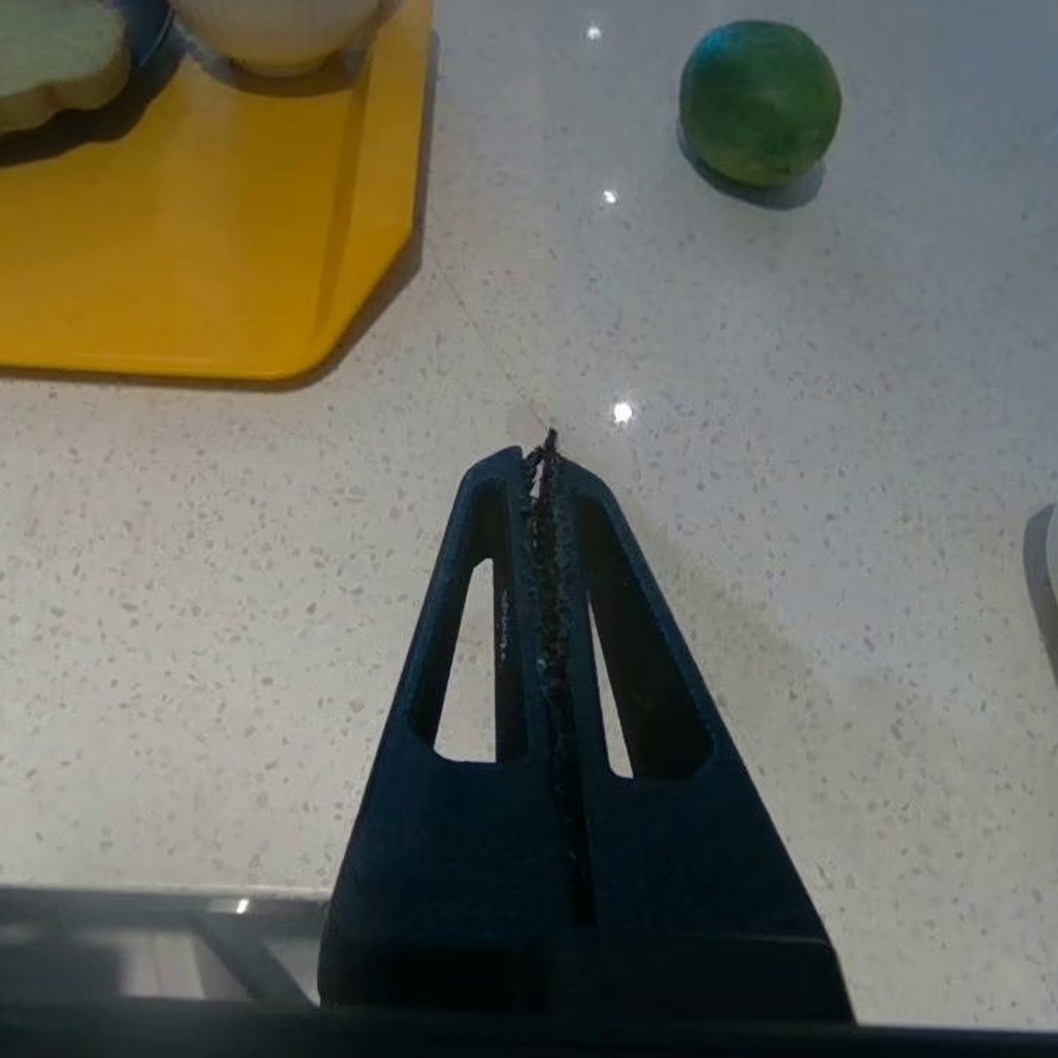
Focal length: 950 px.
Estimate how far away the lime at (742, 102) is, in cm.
41.3
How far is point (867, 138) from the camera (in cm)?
47.1
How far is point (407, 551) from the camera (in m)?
0.348
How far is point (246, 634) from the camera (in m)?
0.329
